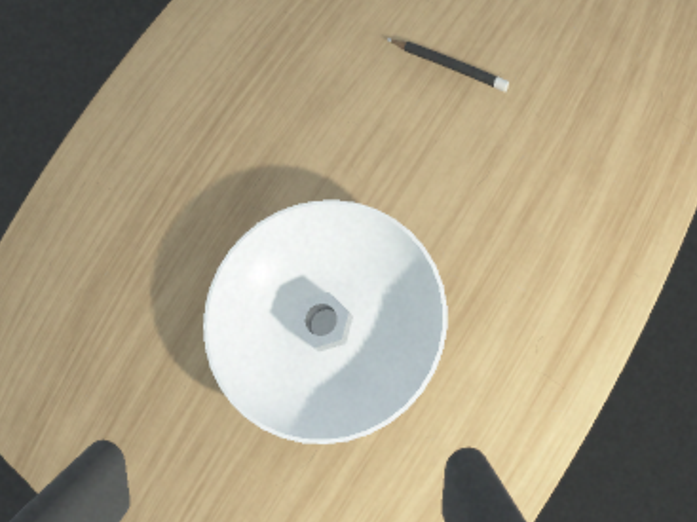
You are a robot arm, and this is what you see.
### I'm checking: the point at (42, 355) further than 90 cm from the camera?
No.

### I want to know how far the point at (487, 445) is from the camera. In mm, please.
394 mm.

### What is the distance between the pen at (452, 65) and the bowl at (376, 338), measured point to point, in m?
0.256 m.

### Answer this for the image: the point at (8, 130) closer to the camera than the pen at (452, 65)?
No.

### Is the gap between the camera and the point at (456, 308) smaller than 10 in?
No.

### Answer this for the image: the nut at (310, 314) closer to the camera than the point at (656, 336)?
Yes.

